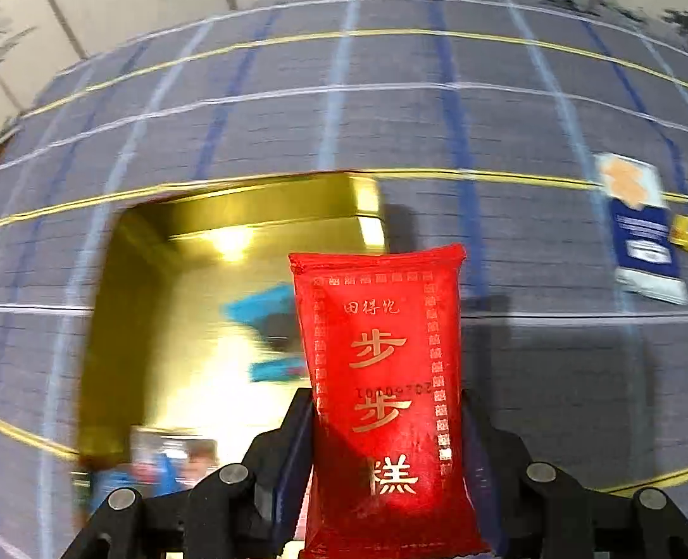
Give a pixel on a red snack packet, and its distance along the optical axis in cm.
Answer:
(384,395), 11.0 cm

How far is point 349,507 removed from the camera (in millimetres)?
97

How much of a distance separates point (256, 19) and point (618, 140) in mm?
455

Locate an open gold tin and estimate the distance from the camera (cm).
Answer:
[264,212], 25.1 cm

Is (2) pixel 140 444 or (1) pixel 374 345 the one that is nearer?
(1) pixel 374 345

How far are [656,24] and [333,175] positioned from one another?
1225 mm

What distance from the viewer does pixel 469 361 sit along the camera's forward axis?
20.8 centimetres

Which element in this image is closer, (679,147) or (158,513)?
(158,513)

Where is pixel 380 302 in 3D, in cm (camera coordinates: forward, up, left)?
(12.2, -0.7, -1.1)

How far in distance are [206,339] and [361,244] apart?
11.7 cm

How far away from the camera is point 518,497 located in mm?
66

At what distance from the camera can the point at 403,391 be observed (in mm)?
110

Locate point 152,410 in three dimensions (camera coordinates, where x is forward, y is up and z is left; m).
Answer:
(0.220, -0.081, 0.125)

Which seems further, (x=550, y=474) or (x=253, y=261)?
(x=253, y=261)

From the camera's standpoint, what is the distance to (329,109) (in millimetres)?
316

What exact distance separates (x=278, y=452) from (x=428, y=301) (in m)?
0.065

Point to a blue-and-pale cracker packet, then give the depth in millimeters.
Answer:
(640, 231), 212 millimeters

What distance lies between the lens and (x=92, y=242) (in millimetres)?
292

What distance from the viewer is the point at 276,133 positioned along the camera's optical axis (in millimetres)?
310

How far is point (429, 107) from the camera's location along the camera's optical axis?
303 mm
